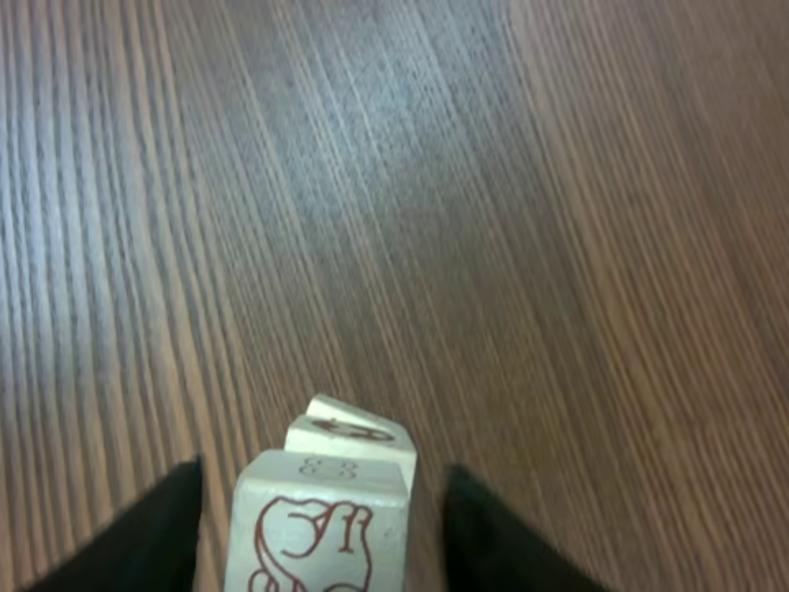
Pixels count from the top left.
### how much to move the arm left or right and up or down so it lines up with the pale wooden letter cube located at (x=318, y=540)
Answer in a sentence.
That's 0.0 centimetres left and 0.4 centimetres down.

